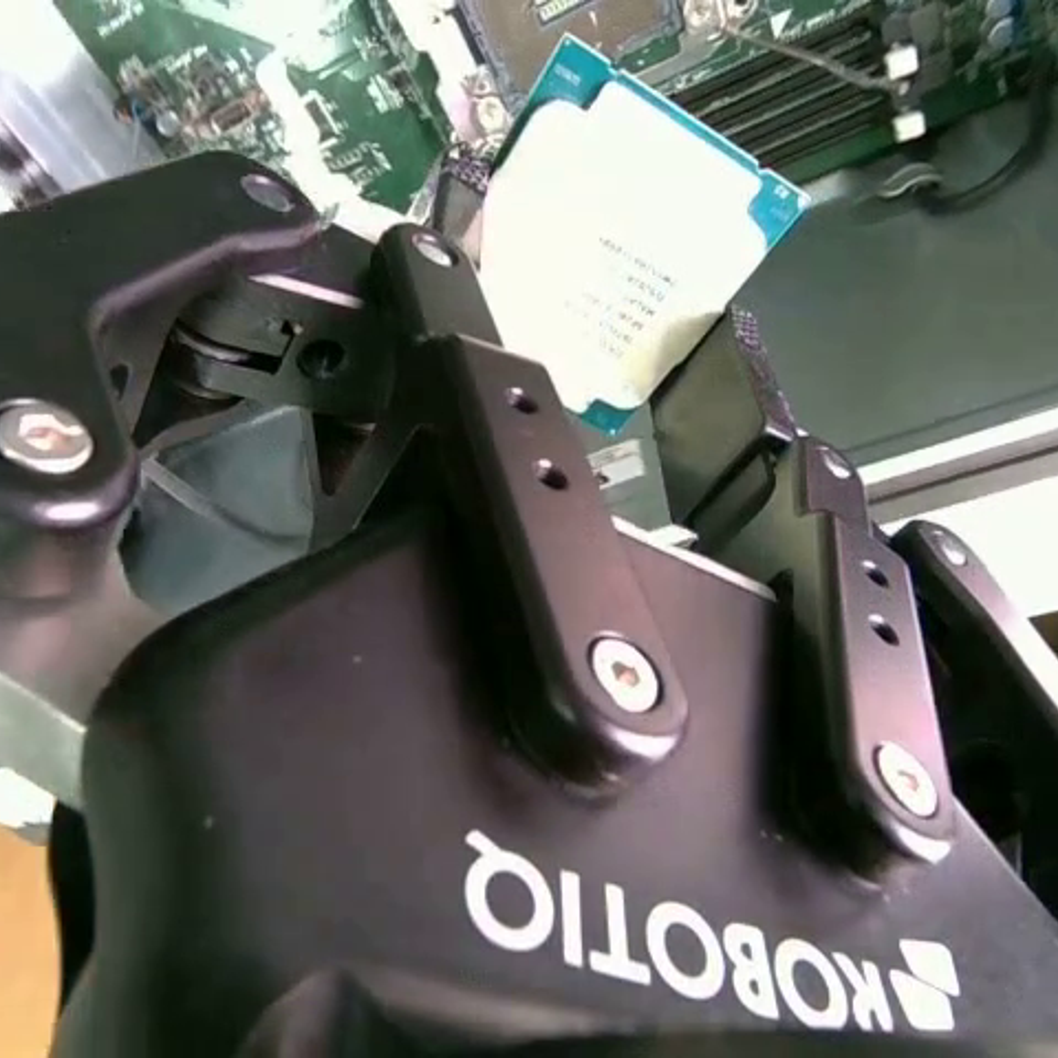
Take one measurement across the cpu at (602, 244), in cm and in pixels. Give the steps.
Physical span ≈ 4.0 cm
Opposite edges: (494, 170), (715, 321)
Span in pixels = sqrt((715 - 494)^2 + (321 - 170)^2) = 268 px
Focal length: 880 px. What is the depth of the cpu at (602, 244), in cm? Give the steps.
Distance = focal length * physical span / span in pixels = 880 * 4.0 / 268 = 13.1 cm
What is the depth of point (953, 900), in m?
0.071
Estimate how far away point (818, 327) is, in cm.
25.3
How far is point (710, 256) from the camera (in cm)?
13.0
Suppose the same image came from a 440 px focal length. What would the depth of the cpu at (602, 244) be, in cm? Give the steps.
Distance = focal length * physical span / span in pixels = 440 * 4.0 / 268 = 6.6 cm
